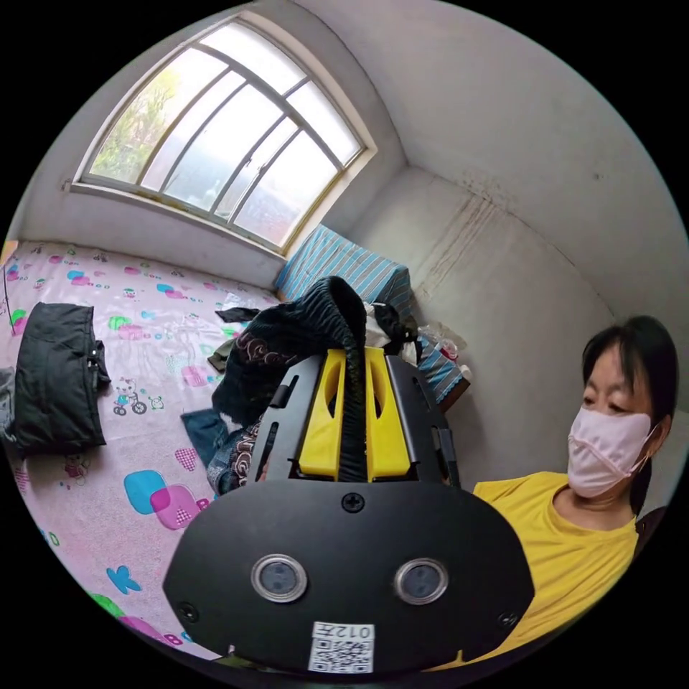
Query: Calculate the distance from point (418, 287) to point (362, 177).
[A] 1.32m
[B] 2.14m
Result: A
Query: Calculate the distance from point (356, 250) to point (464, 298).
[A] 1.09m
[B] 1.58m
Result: A
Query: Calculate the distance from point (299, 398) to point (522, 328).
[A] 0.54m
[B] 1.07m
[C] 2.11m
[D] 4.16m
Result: C
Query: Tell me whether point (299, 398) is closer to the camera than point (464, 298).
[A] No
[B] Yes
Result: B
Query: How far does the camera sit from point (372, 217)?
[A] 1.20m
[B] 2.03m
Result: B
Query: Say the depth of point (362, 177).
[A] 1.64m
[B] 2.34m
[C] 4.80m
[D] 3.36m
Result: A
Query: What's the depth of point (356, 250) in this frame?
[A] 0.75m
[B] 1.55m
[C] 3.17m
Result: B
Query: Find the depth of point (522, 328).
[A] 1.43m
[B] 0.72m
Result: A
